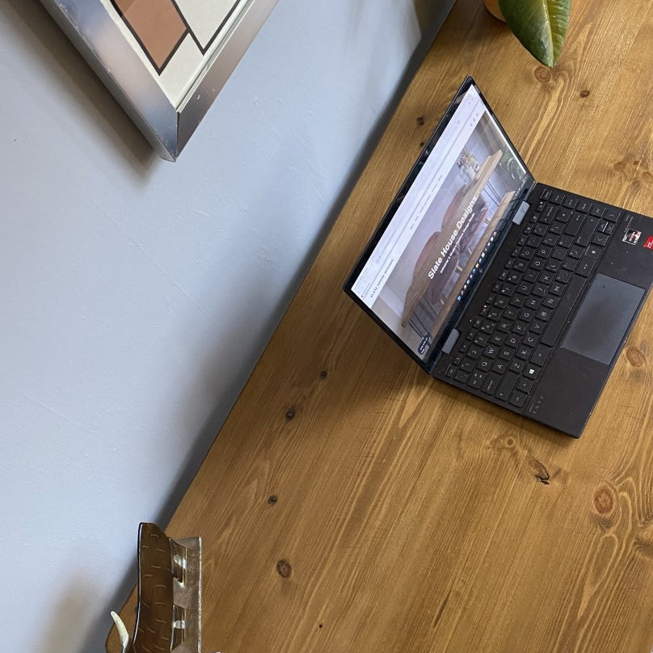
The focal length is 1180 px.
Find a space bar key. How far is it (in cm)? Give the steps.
Position in the image: (562, 311)
Opposite edges: (545, 345), (581, 276)
Apparent size = √((581 - 545)² + (345 - 276)²) = 78 px
Physical size ≈ 10.2 cm
Depth = focal length × physical size / apparent size = 1180 × 10.2 / 78 = 154.3 cm
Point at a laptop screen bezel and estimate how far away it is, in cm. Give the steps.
Position in the image: (394, 208)
Opposite edges: (394, 339), (479, 90)
Apparent size = √((479 - 394)² + (339 - 90)²) = 263 px
Physical size ≈ 32.4 cm
Depth = focal length × physical size / apparent size = 1180 × 32.4 / 263 = 145.4 cm
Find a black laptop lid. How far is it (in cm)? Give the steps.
Position in the image: (441, 228)
Opposite edges: (393, 337), (490, 109)
Apparent size = √((490 - 393)² + (337 - 109)²) = 248 px
Physical size ≈ 31.9 cm
Depth = focal length × physical size / apparent size = 1180 × 31.9 / 248 = 151.8 cm
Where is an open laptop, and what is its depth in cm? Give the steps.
Position in the image: (507, 274)
Opposite edges: (410, 174), (606, 378)
Apparent size = √((606 - 410)² + (378 - 174)²) = 283 px
Physical size ≈ 37.1 cm
Depth = focal length × physical size / apparent size = 1180 × 37.1 / 283 = 154.7 cm
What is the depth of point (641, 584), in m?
1.401
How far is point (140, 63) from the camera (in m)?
1.250
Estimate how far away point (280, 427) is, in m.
1.570
